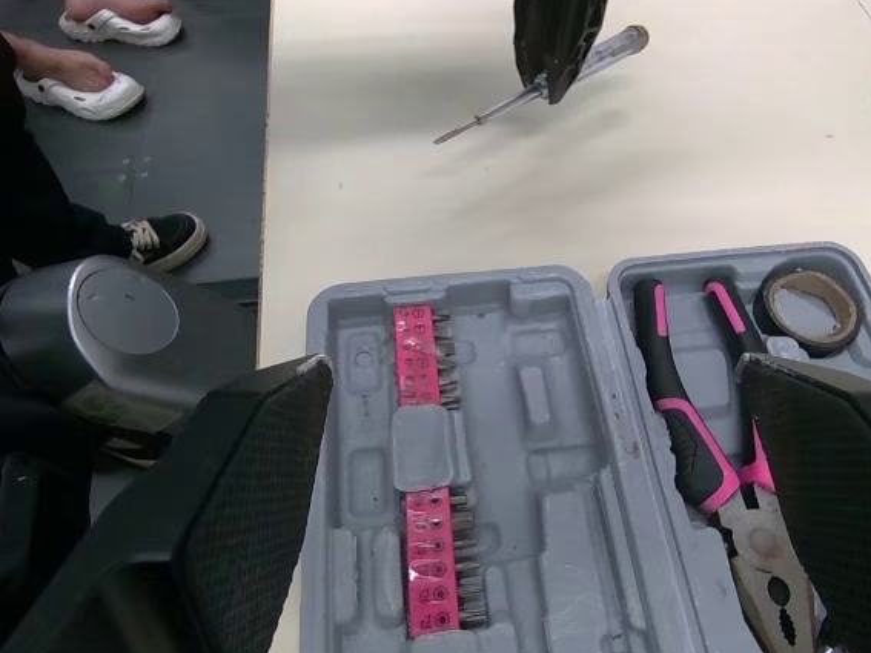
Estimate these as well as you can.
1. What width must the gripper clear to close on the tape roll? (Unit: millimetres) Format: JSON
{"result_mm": 43}
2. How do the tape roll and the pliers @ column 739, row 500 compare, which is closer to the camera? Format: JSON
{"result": "pliers"}
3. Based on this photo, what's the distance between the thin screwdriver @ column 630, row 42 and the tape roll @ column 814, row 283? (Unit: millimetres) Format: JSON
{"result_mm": 167}
